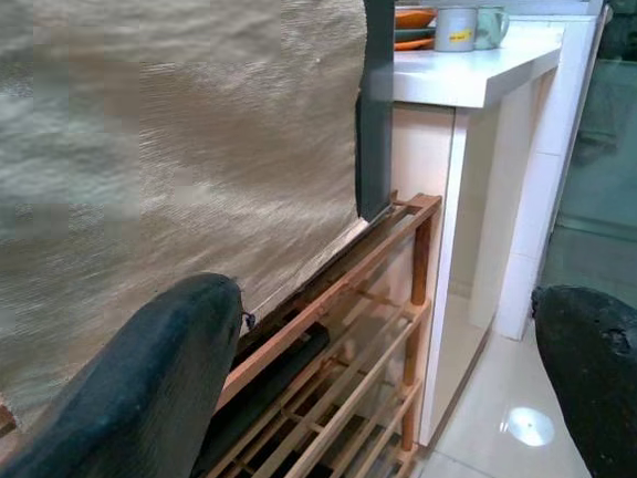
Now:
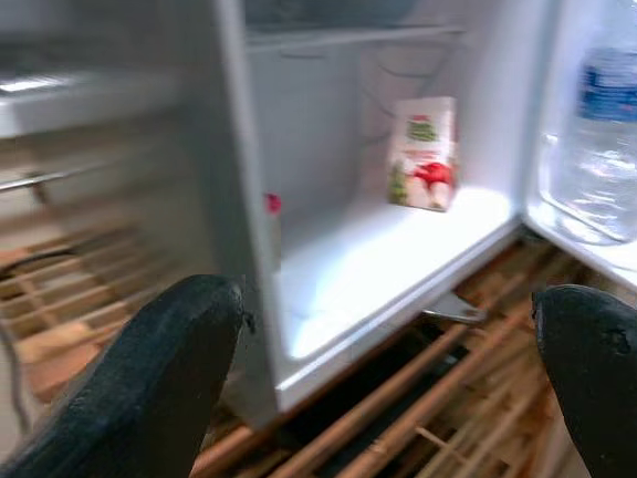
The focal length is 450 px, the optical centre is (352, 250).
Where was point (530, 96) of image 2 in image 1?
hidden
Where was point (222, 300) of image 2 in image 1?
on the gripper
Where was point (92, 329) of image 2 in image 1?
out of view
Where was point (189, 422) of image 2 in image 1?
on the gripper
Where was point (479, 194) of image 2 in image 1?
hidden
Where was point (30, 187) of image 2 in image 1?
out of view
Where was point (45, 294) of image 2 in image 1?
out of view
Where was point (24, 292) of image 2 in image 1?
out of view
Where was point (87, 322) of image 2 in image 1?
out of view
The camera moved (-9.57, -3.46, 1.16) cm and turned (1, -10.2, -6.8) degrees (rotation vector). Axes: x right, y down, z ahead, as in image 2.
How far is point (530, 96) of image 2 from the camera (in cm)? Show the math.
Match in image 1: hidden, so can't triangulate
Estimated depth ≈ 47.0 cm
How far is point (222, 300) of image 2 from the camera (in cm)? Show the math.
Match in image 1: it moves with the camera, so can't triangulate
Estimated depth ≈ 8.7 cm
